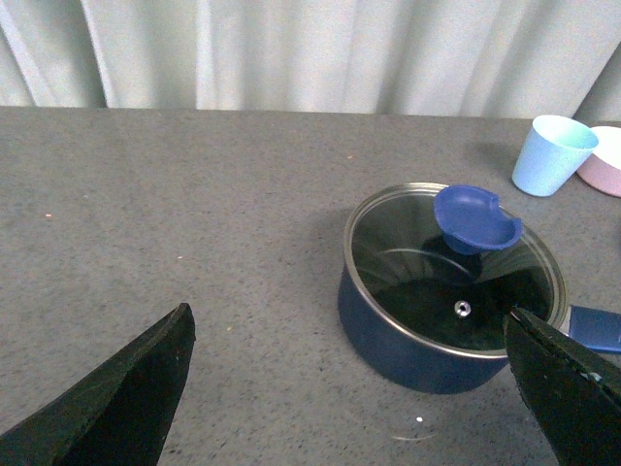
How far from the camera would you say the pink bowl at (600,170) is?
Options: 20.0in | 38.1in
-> 20.0in
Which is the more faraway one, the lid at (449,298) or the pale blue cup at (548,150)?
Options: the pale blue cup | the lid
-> the pale blue cup
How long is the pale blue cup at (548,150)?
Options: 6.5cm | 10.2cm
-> 10.2cm
